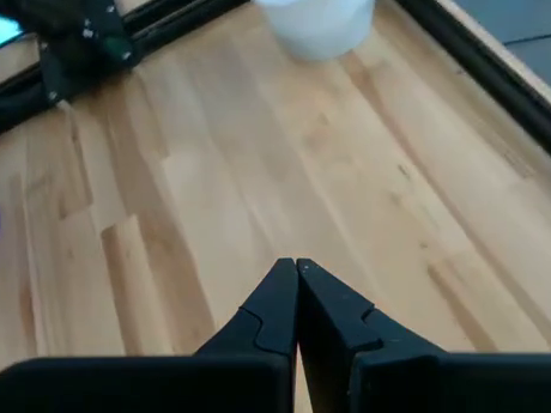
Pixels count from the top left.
quick check: pixel (456, 240) or pixel (462, 26) closer to cam?

pixel (456, 240)

Please verify whether the lens is less than 10cm from pixel (319, 386).

yep

From the camera's point of view, is pixel (545, 138) more than 20cm away?

yep

